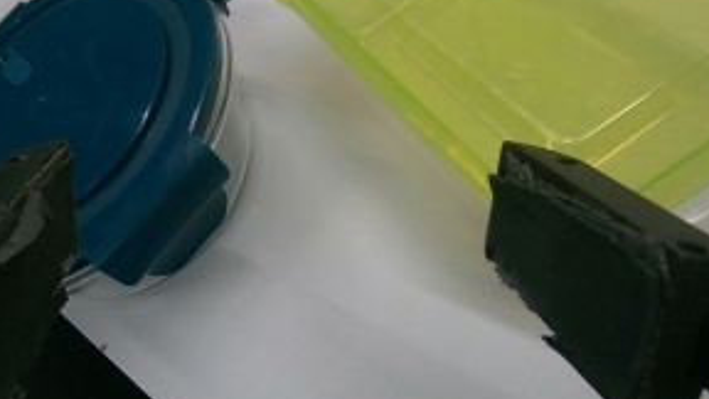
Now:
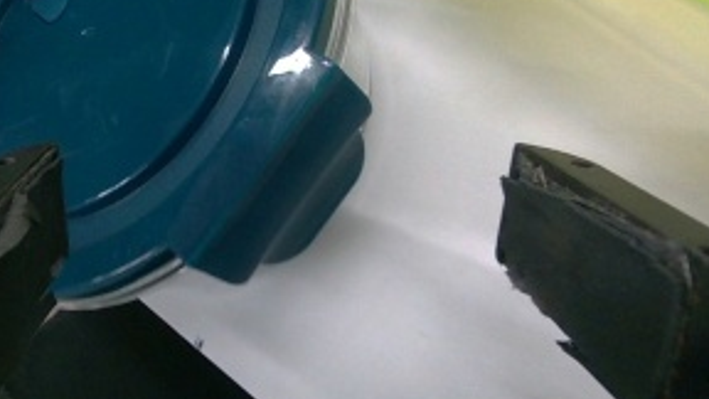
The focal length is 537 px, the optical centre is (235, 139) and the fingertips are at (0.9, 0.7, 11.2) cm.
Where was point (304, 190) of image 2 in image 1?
[179, 222]
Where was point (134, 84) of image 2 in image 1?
[74, 138]
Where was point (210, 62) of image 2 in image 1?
[131, 129]
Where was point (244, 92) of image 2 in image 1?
[153, 148]
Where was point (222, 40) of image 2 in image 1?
[140, 114]
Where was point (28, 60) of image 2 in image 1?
out of view
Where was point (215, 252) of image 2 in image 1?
[117, 257]
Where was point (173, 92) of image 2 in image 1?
[101, 146]
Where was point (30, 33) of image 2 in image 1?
out of view
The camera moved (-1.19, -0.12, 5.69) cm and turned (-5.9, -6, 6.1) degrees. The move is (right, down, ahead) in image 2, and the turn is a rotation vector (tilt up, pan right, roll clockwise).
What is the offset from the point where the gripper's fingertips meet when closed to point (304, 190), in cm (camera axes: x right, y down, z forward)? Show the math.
In image 1: (179, 222)
Lens distortion: small
Without the rotation = (179, 222) rotated by (5.9, 6, -6.1) degrees = (242, 168)
Disparity in x = 242 - 304 = -62 px
Pixels from centre = 242 - 235 = 7 px
Depth = (focal length · move right - pixels from centre · move ahead) / disparity = (537 · (-1.19) - 7 · 5.69) / (-62) = (-639.03 - 39.83) / (-62) = -678.86 / (-62) = 10.9 cm
Right of the camera = (x - centre x) · depth / focal length = (304 - 235) · 10.9 / 537 = 1.4 cm
Down from the camera = (y - centre y) · depth / focal length = (190 - 139) · 10.9 / 537 = 1.0 cm
From the fingertips = (right, down, depth) - fingertips = (1.4, 1.0, 10.9) - (0.9, 0.7, 11.2) = (0.5, 0.3, -0.3) cm
Between the fingers? yes
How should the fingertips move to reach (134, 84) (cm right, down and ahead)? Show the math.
In image 1: (74, 138)
Lens distortion: small
Without the rotation = (74, 138) rotated by (5.9, 6, -6.1) degrees = (131, 97)
Disparity in y = 97 - 84 = 13 px
Pixels from centre = 97 - 139 = -42 px
Depth = (focal length · move down - pixels from centre · move ahead) / disparity = (537 · (-0.12) - (-42) · 5.69) / 13 = (-64.44 - (-238.98)) / 13 = 174.54 / 13 = 13.4 cm
Right of the camera = (x - centre x) · depth / focal length = (134 - 235) · 13.4 / 537 = -2.5 cm
Down from the camera = (y - centre y) · depth / focal length = (84 - 139) · 13.4 / 537 = -1.4 cm
From the fingertips = (right, down, depth) - fingertips = (-2.5, -1.4, 13.4) - (0.9, 0.7, 11.2) = (-3.4, -2.1, 2.2) cm
Between the fingers? no
